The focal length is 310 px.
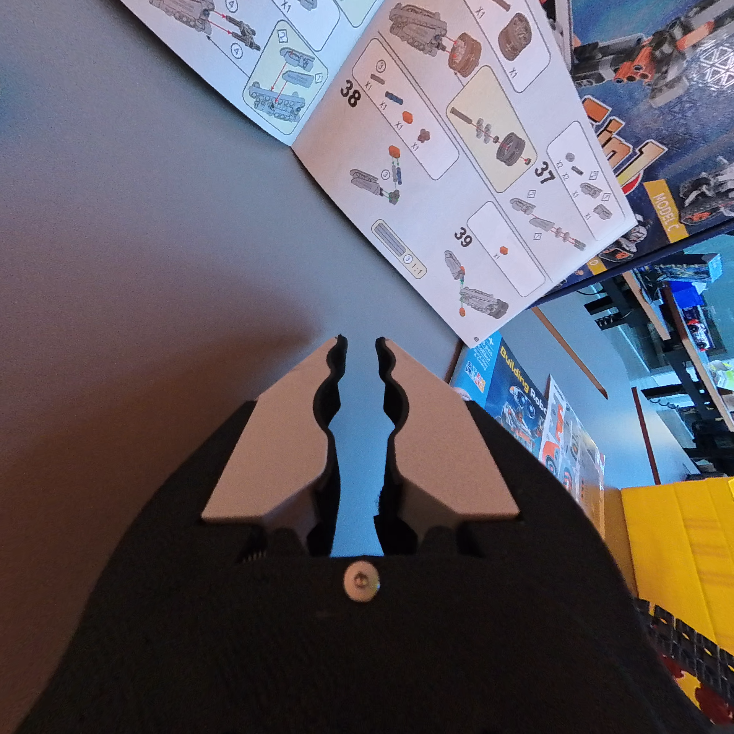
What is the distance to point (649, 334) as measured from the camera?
461.1 cm

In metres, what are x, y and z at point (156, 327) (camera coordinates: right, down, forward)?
(-0.077, -0.014, 0.112)

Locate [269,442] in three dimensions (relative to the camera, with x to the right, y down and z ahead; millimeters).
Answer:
(-26, 20, 81)

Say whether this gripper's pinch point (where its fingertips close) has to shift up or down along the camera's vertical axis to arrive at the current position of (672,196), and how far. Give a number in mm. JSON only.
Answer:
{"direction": "up", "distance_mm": 85}

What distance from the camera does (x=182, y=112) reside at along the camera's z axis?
5.69 inches

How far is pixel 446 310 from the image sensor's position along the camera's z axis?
0.731 feet

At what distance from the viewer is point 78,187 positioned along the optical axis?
4.29 inches

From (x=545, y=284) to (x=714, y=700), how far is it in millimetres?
299

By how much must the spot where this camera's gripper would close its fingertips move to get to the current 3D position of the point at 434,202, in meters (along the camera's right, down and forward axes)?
(0.042, -0.085, 0.031)

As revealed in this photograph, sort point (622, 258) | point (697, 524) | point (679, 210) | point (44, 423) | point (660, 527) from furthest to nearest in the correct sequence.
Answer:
1. point (660, 527)
2. point (697, 524)
3. point (622, 258)
4. point (679, 210)
5. point (44, 423)

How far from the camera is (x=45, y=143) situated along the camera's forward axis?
10.6cm

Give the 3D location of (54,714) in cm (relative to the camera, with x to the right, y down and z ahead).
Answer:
(-4.1, 4.6, 4.1)

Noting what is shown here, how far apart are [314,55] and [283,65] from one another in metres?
0.02

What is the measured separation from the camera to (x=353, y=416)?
6.15 inches

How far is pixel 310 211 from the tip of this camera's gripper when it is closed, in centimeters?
8.7

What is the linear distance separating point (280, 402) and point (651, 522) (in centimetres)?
44.0

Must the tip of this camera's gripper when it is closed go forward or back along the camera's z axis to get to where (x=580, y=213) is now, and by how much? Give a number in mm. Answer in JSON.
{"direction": "forward", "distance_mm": 35}

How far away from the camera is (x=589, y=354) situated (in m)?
0.47

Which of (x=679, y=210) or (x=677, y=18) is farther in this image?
(x=679, y=210)

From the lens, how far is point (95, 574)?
0.279ft

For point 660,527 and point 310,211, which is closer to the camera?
point 310,211

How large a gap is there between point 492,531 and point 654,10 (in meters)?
0.22

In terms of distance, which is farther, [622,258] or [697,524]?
[697,524]

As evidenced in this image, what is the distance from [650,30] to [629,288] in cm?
203.9

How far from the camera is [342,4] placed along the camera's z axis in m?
0.14

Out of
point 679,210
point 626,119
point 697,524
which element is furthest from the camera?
point 697,524
